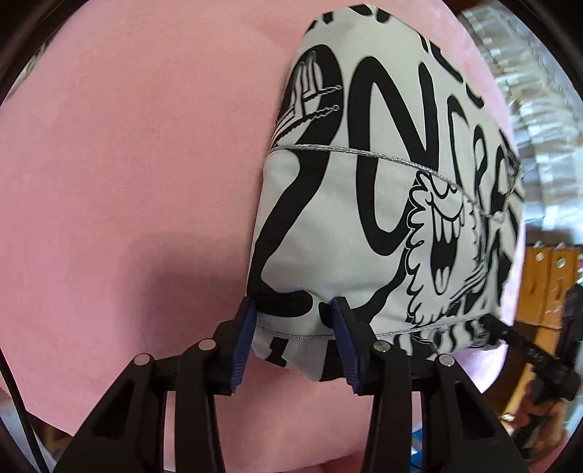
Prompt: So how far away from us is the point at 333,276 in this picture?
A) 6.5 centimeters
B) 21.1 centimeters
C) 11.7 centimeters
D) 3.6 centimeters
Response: C) 11.7 centimeters

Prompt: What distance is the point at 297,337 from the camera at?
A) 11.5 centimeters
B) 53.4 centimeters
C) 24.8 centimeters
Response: A) 11.5 centimeters

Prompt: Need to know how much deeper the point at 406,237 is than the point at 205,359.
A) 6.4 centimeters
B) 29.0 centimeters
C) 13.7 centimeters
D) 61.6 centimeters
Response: A) 6.4 centimeters

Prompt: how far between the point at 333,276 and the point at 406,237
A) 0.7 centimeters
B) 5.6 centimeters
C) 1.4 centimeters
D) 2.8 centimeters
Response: B) 5.6 centimeters

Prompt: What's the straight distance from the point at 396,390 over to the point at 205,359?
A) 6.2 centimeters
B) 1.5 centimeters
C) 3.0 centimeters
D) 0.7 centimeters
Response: A) 6.2 centimeters

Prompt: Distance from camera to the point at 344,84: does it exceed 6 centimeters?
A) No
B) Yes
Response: B) Yes

